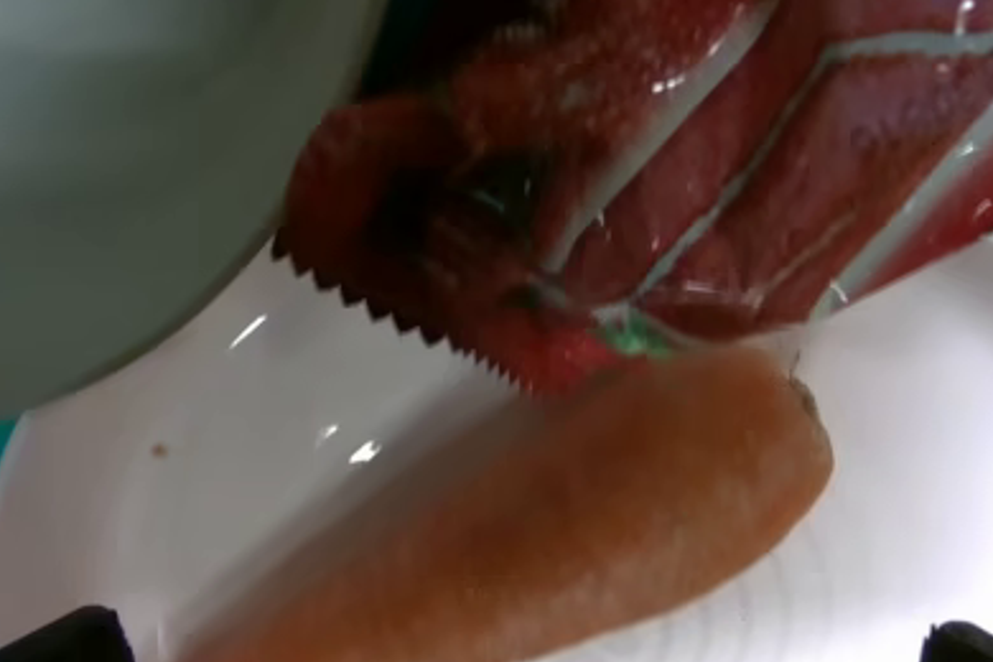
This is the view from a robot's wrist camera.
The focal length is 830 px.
Can you confirm whether the red wrapper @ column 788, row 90 is to the right of the gripper? Write 1 for yes and 0 for no. 1
Using the carrot as the baseline, is the red wrapper farther from the camera or closer to it? Closer
Which way in the image, up or down, should the robot move the red wrapper to put it at the carrot? Down
Answer left or right: which side of the carrot is the hand on in the photo? Left
